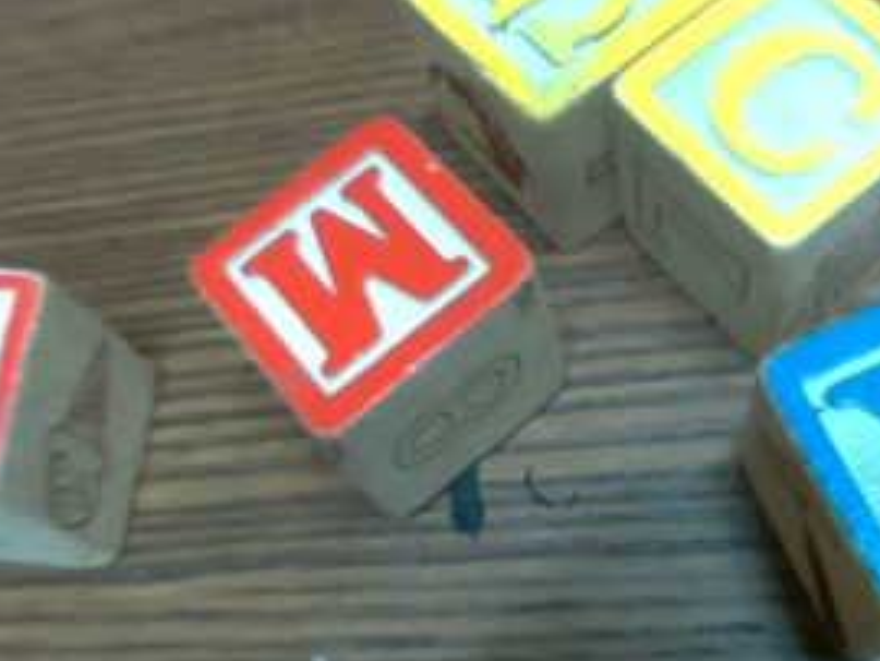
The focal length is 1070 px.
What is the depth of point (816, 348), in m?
0.106
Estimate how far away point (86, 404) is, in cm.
13.5
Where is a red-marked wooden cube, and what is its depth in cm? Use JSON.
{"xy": [371, 286], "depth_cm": 11.5}
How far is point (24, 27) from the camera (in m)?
0.181
